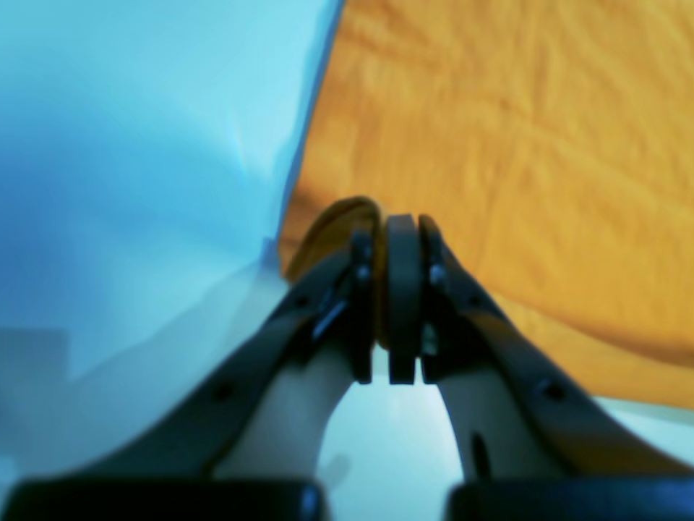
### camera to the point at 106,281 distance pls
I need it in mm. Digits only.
154

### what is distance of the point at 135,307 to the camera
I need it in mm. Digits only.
154

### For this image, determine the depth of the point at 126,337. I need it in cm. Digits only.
15.3

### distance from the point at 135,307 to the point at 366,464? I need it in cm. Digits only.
11.3

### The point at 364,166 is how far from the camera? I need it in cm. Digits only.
18.4

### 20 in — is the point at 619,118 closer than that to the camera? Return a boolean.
true

